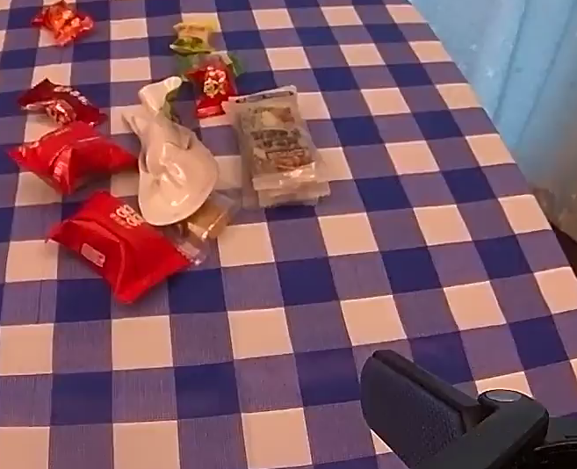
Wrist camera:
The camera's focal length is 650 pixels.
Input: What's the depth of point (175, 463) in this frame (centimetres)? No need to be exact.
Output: 27 centimeters
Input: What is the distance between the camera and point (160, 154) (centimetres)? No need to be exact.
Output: 36 centimeters
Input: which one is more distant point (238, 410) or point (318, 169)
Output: Point (318, 169)
